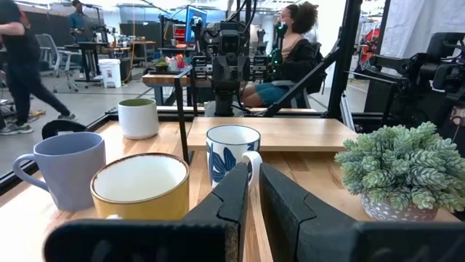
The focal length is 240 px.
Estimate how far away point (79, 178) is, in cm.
33.6
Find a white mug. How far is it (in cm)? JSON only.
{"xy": [237, 135], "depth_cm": 40.6}
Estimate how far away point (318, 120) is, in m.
0.667
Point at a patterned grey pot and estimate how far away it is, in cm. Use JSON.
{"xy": [381, 212], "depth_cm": 32.5}
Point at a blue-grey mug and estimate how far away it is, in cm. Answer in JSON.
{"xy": [68, 156], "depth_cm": 31.6}
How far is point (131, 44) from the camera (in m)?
4.836
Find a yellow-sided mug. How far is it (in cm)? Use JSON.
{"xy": [139, 185], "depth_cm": 25.0}
